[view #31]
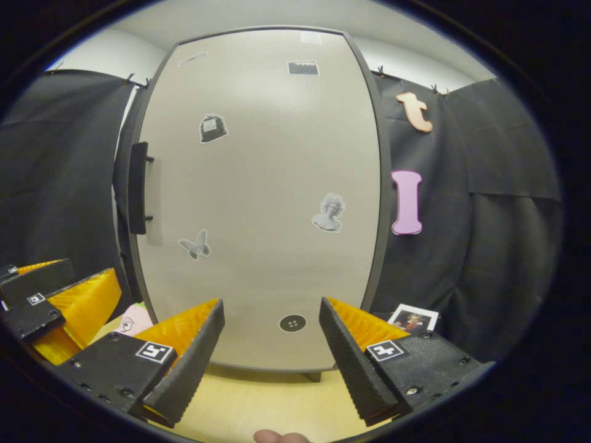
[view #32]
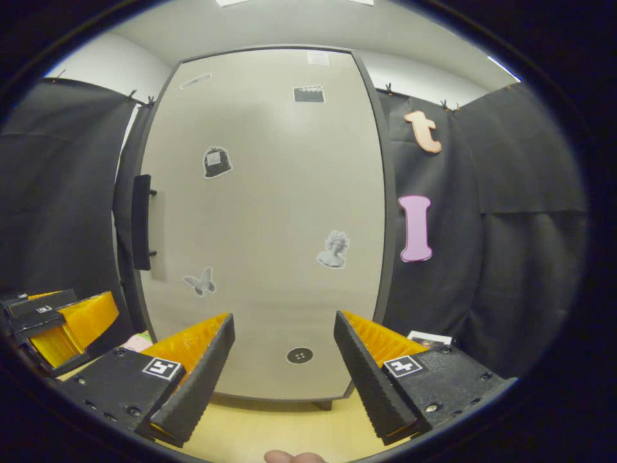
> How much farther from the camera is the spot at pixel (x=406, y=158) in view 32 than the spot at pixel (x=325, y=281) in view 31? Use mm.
547mm
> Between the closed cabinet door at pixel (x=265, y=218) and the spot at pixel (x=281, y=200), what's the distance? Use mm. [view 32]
29mm
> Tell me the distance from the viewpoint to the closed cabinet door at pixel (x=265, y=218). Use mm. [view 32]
223mm
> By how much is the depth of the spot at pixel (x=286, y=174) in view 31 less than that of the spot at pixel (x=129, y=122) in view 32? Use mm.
318mm
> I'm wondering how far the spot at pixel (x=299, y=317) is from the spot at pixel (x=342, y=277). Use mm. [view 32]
75mm
